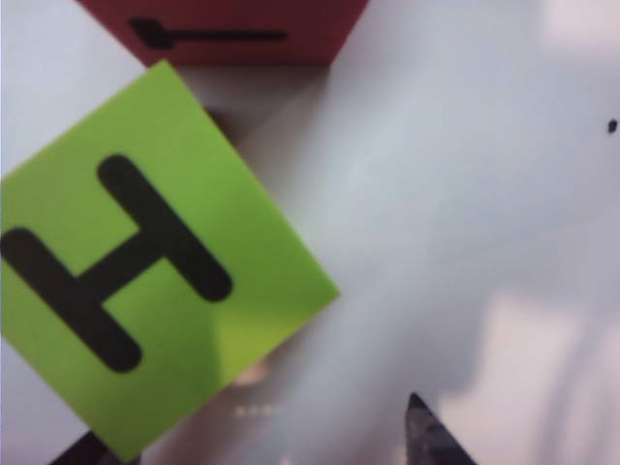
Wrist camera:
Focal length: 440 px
> depth from camera for the green block located at (x=195, y=338)
~76 mm.
> find the forward offset of the red block located at (x=179, y=31) from the fingertips along the gripper's pointing direction
~32 mm.
> Check whether the end effector's approach axis comes within 40 mm of the red block located at (x=179, y=31).
No.
> Tell me whether the green block located at (x=195, y=338) sits left of the fingers.
Yes.
